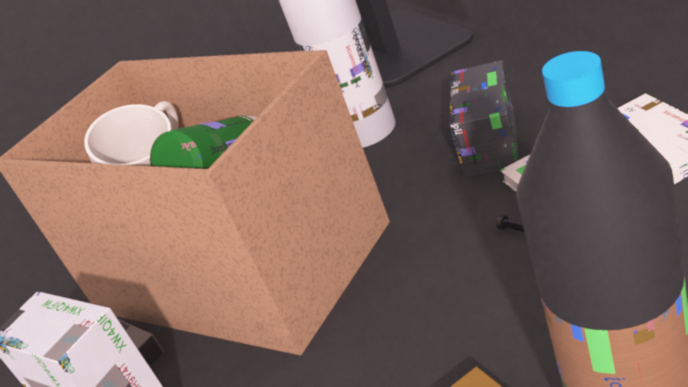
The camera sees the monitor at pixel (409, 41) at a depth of 123 cm.
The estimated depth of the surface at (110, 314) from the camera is 65 cm.
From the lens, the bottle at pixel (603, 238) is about 43 cm away.
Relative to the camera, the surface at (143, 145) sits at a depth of 89 cm.
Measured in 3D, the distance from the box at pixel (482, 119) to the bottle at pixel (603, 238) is 44 cm.
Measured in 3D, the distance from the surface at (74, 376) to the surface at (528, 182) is 39 cm.
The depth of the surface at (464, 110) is 88 cm.
